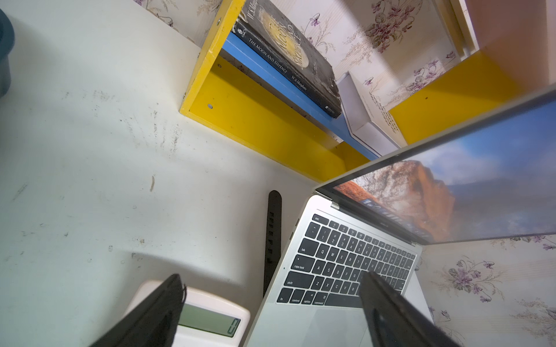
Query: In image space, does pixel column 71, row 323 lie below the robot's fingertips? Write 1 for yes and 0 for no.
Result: 1
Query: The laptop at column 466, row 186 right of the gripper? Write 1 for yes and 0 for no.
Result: 1
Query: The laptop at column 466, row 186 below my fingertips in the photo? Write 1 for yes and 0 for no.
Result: 0
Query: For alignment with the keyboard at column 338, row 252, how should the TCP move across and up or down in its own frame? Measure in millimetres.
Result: right 80, then down 104
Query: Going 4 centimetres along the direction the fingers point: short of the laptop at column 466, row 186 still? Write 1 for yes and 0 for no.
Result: 1
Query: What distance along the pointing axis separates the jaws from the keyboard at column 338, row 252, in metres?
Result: 0.110
